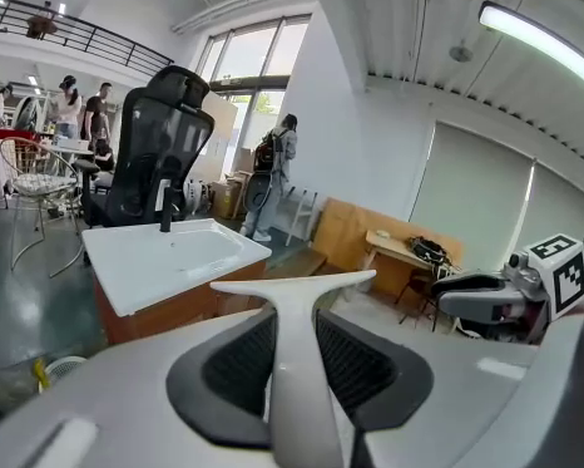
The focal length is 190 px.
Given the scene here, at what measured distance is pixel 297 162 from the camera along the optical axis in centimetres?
276.2

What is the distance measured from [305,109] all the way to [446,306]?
3.159 m

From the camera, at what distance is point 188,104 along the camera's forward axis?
67.4 cm

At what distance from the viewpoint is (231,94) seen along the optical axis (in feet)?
11.457

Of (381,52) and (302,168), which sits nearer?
(381,52)

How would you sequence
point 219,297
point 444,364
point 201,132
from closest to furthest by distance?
point 219,297 < point 201,132 < point 444,364

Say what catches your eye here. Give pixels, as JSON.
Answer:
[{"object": "handle", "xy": [293, 315]}]

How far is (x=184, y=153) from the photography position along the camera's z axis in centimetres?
88.8

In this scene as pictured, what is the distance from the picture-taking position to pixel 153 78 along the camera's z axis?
53.4cm

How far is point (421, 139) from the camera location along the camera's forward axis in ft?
6.680

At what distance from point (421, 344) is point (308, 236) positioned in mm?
1958

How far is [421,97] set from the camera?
74.63 inches

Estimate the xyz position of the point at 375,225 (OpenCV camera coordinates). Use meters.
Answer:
(1.128, -0.110, 2.424)

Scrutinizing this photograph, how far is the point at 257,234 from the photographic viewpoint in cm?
223.2

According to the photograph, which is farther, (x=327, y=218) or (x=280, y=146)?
(x=327, y=218)

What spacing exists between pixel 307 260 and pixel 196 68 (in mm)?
5579

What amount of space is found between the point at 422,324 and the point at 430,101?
286.0cm

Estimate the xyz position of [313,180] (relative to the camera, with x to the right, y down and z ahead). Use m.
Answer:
(0.324, -0.798, 2.704)
